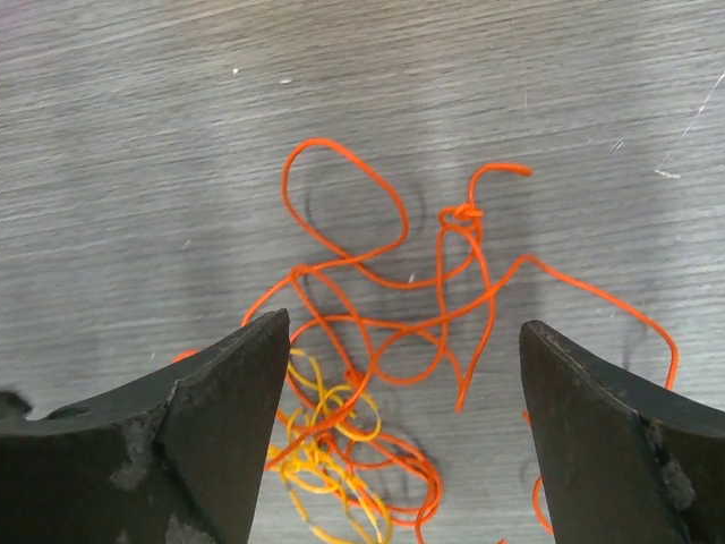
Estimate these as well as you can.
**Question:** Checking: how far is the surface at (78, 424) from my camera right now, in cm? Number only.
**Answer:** 7.1

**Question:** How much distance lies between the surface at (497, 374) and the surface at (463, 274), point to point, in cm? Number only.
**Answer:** 3.8

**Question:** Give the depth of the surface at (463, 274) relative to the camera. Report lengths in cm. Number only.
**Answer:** 17.7

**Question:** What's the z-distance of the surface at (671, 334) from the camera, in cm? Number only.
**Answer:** 15.8

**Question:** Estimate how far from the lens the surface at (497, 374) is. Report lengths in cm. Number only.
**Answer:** 17.4

